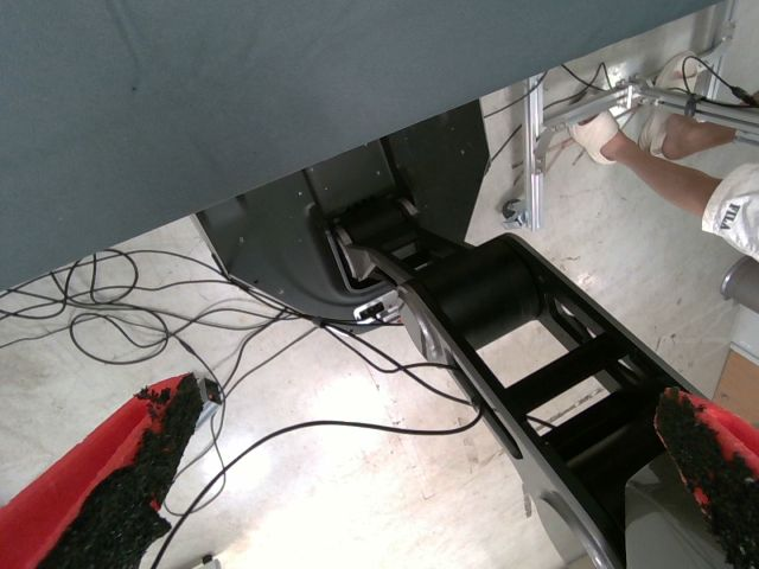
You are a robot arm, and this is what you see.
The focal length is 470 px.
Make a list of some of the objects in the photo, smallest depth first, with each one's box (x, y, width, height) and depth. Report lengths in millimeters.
aluminum frame: [503, 0, 256, 231], 1295 mm
white shoe: [569, 111, 50, 54], 1442 mm
white shoe: [638, 51, 66, 107], 1450 mm

